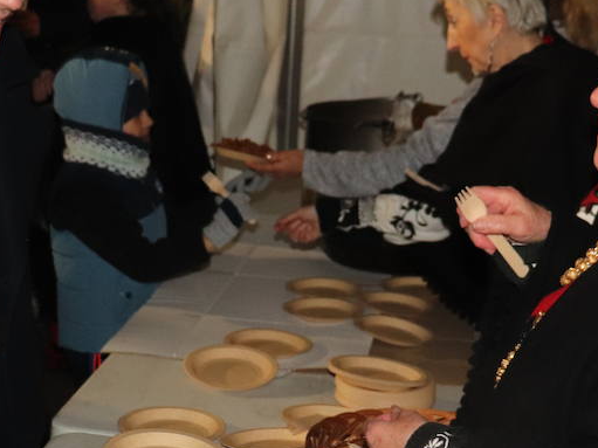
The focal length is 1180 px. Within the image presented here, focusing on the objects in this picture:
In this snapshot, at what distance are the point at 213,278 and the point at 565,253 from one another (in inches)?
65.9

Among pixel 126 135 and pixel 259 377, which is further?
pixel 126 135

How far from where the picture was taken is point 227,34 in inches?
182

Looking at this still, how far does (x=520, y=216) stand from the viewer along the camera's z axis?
2214mm

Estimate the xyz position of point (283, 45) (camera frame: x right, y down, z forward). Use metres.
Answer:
(-0.06, -0.73, 4.89)

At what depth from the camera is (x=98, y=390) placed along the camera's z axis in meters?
2.39

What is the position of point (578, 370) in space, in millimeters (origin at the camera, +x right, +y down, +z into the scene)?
(341, 179, 1427)

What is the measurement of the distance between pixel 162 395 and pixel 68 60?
144cm

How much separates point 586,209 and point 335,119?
222 centimetres

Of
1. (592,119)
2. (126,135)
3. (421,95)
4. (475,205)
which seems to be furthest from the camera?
(421,95)

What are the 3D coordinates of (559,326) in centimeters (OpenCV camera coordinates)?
(33, 13, 148)

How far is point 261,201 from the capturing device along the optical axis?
14.7 ft

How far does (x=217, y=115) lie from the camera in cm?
476

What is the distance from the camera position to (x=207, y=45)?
4.69 m

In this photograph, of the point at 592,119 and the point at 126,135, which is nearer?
the point at 592,119

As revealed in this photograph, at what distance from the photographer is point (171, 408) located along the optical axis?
220 cm

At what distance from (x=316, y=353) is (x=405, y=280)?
73 centimetres

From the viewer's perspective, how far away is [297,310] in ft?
9.87

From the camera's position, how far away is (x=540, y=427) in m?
1.46

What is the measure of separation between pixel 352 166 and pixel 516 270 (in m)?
1.54

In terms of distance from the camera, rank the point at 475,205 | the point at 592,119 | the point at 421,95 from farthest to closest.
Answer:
1. the point at 421,95
2. the point at 592,119
3. the point at 475,205

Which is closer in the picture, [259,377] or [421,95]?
[259,377]

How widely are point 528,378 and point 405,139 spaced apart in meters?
2.55
